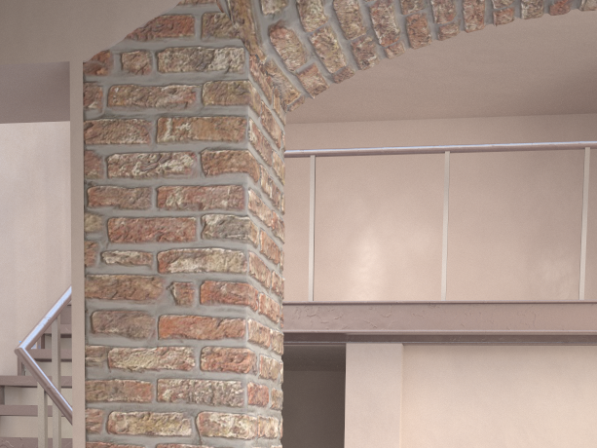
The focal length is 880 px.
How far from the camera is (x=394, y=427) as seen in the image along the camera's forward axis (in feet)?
20.2

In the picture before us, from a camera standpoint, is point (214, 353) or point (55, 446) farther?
point (55, 446)

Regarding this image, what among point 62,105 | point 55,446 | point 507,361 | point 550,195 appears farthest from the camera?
point 550,195

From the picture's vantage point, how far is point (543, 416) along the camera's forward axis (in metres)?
6.15

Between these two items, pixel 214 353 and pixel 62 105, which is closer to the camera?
pixel 214 353

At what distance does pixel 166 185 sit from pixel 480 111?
6.54 metres

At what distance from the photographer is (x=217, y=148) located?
2.29 metres

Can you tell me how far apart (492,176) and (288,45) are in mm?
6350

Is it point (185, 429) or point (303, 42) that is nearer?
point (185, 429)

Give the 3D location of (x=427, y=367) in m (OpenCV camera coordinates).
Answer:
(0.93, 0.99, 6.40)

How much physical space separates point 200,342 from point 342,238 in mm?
6459

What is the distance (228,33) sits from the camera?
2344 millimetres

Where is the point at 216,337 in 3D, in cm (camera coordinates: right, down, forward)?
(-20, 27, 219)

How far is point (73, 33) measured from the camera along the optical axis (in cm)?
242

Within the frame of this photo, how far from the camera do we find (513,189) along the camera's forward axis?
27.6 ft

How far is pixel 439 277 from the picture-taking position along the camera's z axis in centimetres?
836

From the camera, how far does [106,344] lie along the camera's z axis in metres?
2.24

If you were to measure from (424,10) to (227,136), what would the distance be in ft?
2.01

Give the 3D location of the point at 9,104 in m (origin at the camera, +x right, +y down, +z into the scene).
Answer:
(-0.79, -0.30, 2.70)

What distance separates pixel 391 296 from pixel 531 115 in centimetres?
200

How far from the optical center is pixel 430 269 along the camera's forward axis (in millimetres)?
8387

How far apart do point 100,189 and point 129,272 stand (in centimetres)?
21

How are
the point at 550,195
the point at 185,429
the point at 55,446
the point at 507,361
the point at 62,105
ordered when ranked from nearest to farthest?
1. the point at 185,429
2. the point at 62,105
3. the point at 55,446
4. the point at 507,361
5. the point at 550,195
